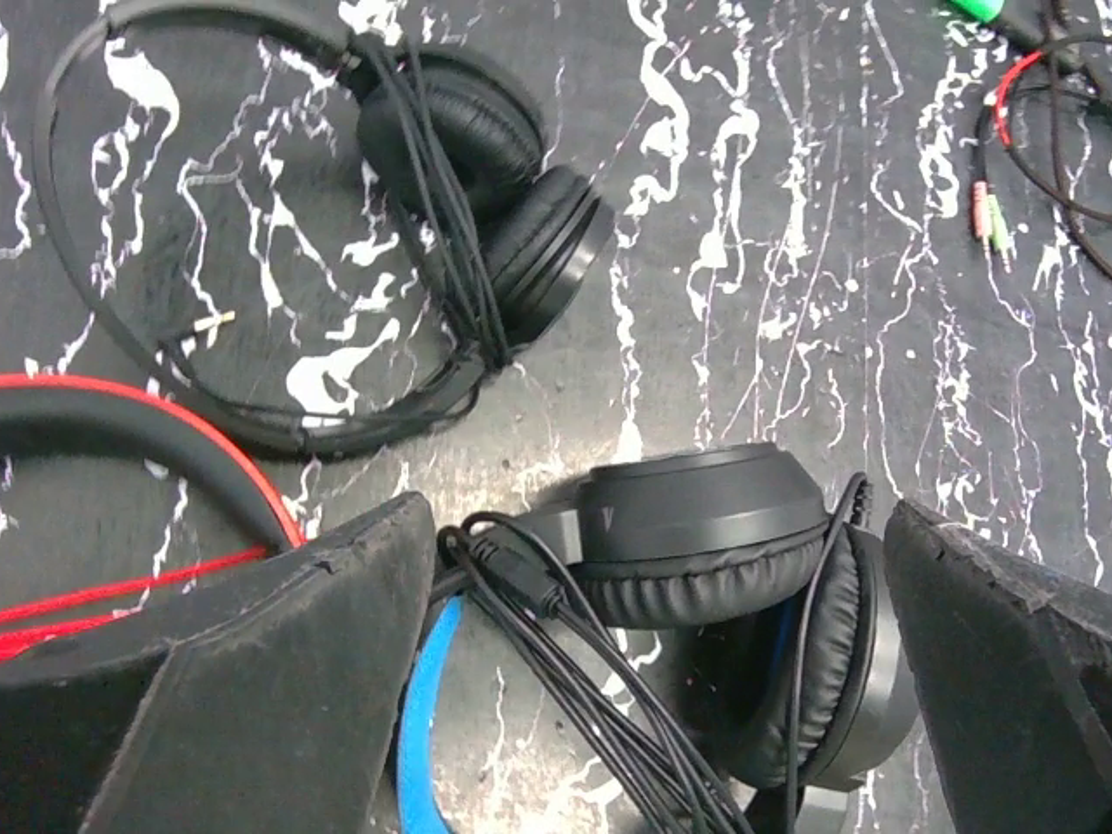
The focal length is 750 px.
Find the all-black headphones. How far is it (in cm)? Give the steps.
Location: (450, 129)
Edge pixels: (139, 366), (438, 46)
Size in the image = sqrt((438 - 139)^2 + (366 - 46)^2) = 438 px
Actual size ≈ 15.9 cm
Distance from the camera = focal length * actual size / size in the image = 750 * 15.9 / 438 = 27.2 cm
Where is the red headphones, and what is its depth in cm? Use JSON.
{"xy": [19, 416], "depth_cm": 22.6}
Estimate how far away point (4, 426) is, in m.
0.226
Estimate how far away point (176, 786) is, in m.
0.071
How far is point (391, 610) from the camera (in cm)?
12.6
